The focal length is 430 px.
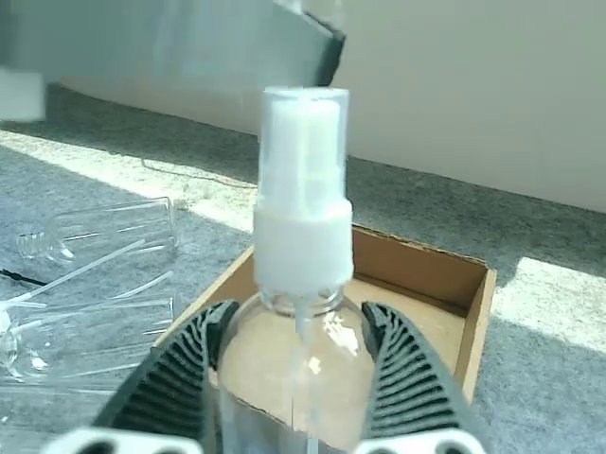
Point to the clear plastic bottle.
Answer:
(290, 373)

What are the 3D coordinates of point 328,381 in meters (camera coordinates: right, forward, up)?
(0.003, 0.095, -0.034)

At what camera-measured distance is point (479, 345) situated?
0.750 feet

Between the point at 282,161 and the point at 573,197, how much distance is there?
1.394 feet

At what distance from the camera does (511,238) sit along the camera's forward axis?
37.8 centimetres

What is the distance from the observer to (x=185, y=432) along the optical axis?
80mm

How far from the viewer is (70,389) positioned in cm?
24.4

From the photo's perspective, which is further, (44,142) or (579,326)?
(44,142)

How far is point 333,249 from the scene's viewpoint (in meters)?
0.094

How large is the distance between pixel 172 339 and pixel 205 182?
35.7 centimetres

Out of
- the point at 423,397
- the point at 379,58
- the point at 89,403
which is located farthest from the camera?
the point at 379,58

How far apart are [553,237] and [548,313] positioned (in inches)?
4.00

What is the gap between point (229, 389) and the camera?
3.89 inches

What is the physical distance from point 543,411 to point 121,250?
316mm

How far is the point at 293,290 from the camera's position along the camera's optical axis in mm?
96

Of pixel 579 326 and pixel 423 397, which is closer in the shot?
pixel 423 397

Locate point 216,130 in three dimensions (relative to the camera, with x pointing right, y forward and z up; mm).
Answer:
(-126, 549, 126)

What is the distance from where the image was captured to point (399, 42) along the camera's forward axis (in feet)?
1.358
